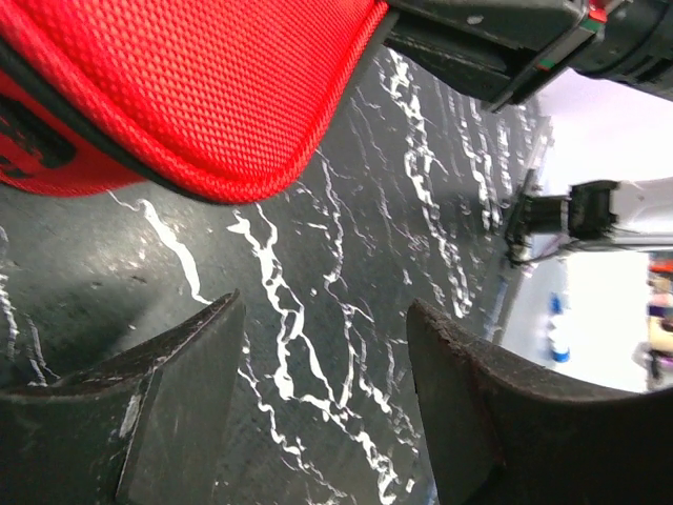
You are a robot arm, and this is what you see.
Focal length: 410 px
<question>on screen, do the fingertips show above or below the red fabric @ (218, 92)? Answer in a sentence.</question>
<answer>The fingertips appear below the red fabric @ (218, 92) in the picture.</answer>
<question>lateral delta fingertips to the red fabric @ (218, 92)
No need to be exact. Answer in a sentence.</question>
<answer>In the left-right direction, the red fabric @ (218, 92) is displaced from the claw by 2 cm left.</answer>
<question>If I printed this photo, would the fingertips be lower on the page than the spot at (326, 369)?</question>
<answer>No.</answer>
